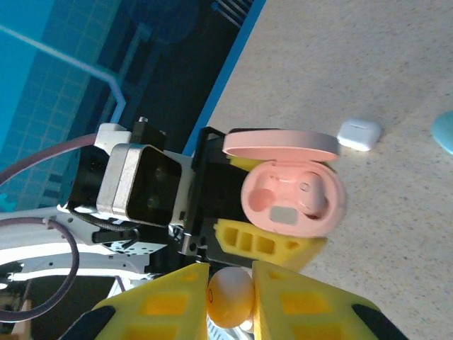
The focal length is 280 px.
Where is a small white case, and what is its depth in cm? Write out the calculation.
Position in the image: (359, 134)
Edges: (339, 127), (378, 140)
Size in the image = √((378 - 339)² + (140 - 127)²) = 41 px
Physical size ≈ 5.8 cm
Distance = focal length × physical size / size in the image = 280 × 5.8 / 41 = 39.6 cm
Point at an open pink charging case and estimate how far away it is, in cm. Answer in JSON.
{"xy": [294, 198], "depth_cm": 14.7}
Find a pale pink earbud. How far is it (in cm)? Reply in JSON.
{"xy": [230, 296], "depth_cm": 8.4}
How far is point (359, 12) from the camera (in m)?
0.49
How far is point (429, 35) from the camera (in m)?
0.39
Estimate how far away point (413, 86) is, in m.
0.39
